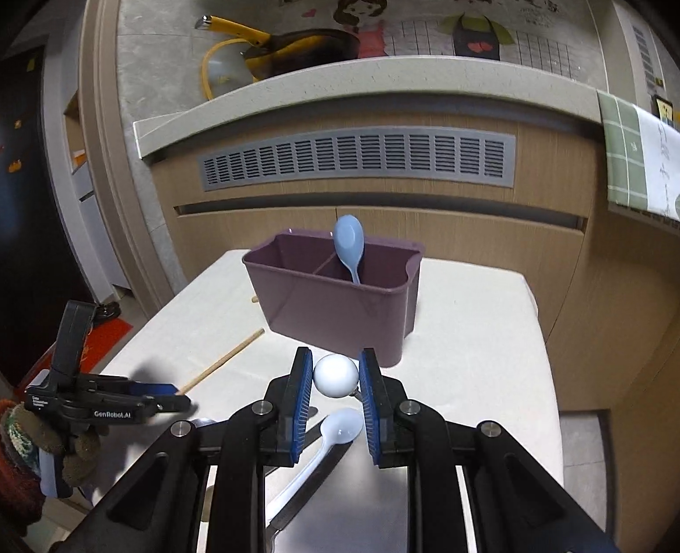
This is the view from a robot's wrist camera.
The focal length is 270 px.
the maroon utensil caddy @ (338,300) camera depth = 0.249 metres
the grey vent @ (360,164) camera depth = 0.401 metres
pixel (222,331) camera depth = 0.354 metres
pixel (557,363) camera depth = 0.438 metres
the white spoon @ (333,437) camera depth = 0.211 metres
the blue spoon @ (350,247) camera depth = 0.289 metres
